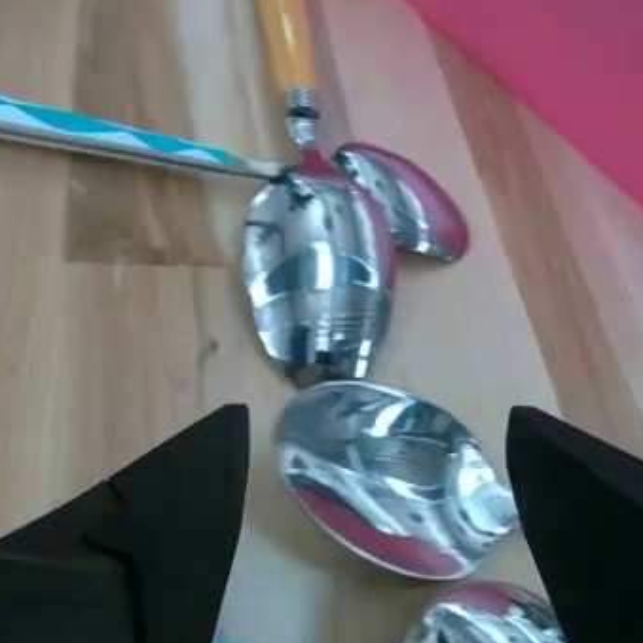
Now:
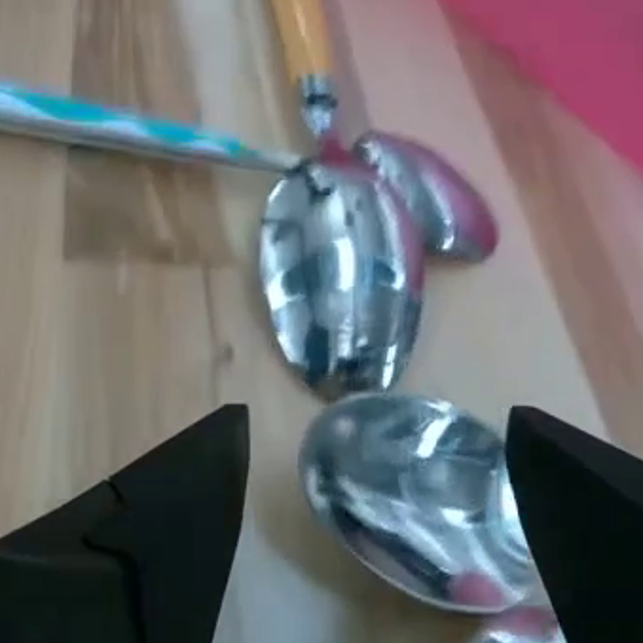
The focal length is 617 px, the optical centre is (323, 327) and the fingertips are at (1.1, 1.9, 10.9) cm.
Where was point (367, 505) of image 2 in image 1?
[329, 480]
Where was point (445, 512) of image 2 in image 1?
[399, 485]
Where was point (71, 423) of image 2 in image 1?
[70, 407]
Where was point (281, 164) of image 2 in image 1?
[266, 171]
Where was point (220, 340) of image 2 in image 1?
[207, 333]
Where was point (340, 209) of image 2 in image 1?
[320, 214]
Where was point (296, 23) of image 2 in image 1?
[284, 41]
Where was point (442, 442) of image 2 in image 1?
[399, 423]
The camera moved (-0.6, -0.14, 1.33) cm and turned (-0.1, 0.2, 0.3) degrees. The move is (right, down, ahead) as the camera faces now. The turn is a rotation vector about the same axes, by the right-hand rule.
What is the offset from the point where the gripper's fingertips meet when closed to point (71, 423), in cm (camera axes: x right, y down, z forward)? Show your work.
Match in image 1: (70, 407)
Lens distortion: small
Corrected for the turn = (70, 407) rotated by (0.1, -0.2, -0.3) degrees = (68, 407)
Shift in y = 407 - 423 = -16 px
Pixels from centre = 407 - 327 = 80 px
Depth = (focal length × move down - pixels from centre × move ahead) / shift = (617 × (-0.14) - 80 × 1.33) / (-16) = (-86.38 - 106.4) / (-16) = -192.78 / (-16) = 12.0 cm
Right of the camera = (x - centre x) × depth / focal length = (71 - 323) × 12.0 / 617 = -4.9 cm
Down from the camera = (y - centre y) × depth / focal length = (423 - 327) × 12.0 / 617 = 1.9 cm
Offset = (right, down, depth) - fingertips = (-4.9, 1.9, 12.0) - (1.1, 1.9, 10.9) = (-6.0, 0.0, 1.1) cm
Would the fingertips close on that exact spot? no
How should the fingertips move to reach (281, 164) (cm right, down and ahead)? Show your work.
Match in image 1: (266, 171)
Lens distortion: small
Corrected for the turn = (266, 171) rotated by (0.1, -0.2, -0.3) degrees = (263, 170)
Shift in x = 263 - 281 = -18 px
Pixels from centre = 263 - 323 = -60 px
Depth = (focal length × move right - pixels from centre × move ahead) / shift = (617 × (-0.6) - (-60) × 1.33) / (-18) = (-370.2 - (-79.8)) / (-18) = -290.4 / (-18) = 16.1 cm
Right of the camera = (x - centre x) × depth / focal length = (281 - 323) × 16.1 / 617 = -1.1 cm
Down from the camera = (y - centre y) × depth / focal length = (164 - 327) × 16.1 / 617 = -4.3 cm
Offset = (right, down, depth) - fingertips = (-1.1, -4.3, 16.1) - (1.1, 1.9, 10.9) = (-2.2, -6.2, 5.2) cm
Would the fingertips close on that exact spot? no
